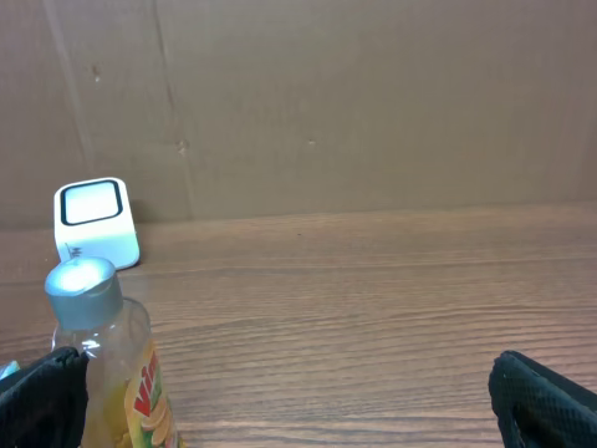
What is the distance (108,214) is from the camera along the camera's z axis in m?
0.51

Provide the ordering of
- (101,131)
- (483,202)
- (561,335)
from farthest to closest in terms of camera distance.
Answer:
(483,202)
(101,131)
(561,335)

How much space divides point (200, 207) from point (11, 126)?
0.30 meters

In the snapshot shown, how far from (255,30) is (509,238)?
1.425ft

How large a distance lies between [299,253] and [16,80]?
18.23 inches

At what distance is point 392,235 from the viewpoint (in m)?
0.56

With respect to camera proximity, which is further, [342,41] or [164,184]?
[164,184]

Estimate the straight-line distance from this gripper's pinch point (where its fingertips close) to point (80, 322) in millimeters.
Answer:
135

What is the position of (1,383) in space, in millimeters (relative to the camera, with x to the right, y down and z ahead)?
(-54, 29, 73)

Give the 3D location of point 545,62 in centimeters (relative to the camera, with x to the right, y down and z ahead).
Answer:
(33.9, -22.1, 54.8)

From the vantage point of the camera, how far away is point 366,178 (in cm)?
62.2

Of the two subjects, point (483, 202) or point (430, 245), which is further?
point (483, 202)

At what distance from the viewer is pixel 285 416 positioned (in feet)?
0.99

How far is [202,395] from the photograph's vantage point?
1.065 ft

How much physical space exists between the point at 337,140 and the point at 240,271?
0.24m

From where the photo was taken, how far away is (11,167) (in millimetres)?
616

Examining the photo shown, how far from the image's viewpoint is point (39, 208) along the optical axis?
2.120ft

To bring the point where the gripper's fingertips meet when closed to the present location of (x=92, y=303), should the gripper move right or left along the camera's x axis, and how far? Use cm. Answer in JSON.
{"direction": "left", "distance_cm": 9.4}

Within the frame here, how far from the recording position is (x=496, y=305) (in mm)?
408

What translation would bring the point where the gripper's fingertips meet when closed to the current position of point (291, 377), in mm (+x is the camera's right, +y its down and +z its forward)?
(-6, 94, 242)

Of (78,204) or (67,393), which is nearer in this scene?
(67,393)

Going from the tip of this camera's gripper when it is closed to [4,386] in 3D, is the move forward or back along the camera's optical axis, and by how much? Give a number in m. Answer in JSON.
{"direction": "back", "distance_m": 0.022}

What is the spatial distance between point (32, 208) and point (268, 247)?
1.321 ft

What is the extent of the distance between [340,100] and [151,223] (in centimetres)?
35.0

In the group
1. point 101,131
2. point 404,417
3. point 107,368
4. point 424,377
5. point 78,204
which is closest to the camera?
point 107,368

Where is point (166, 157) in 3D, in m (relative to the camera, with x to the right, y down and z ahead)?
(-0.199, -0.100, 0.607)

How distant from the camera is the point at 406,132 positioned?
1.937 feet
